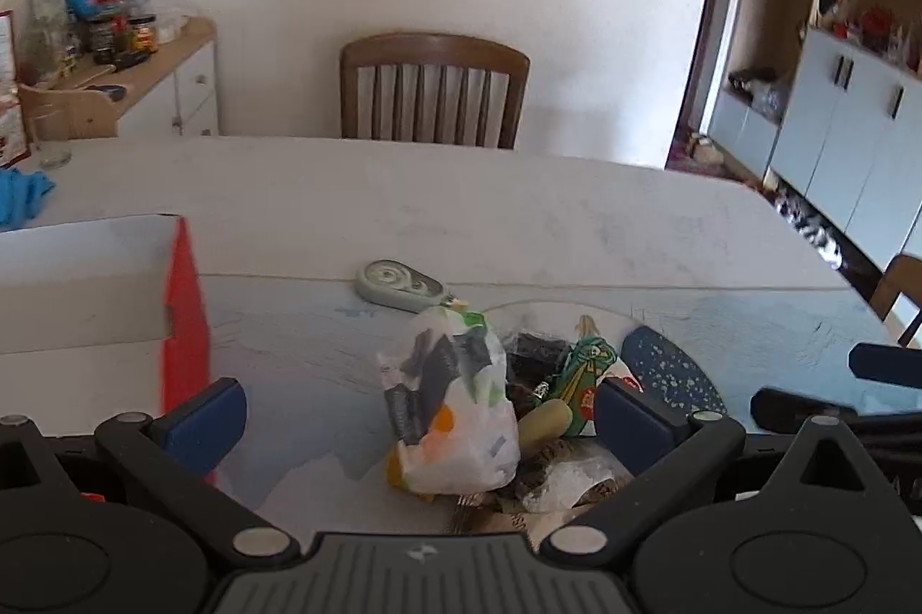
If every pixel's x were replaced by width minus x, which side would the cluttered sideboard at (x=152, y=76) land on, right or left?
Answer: Right
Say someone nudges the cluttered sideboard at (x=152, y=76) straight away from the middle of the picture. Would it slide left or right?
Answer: Left
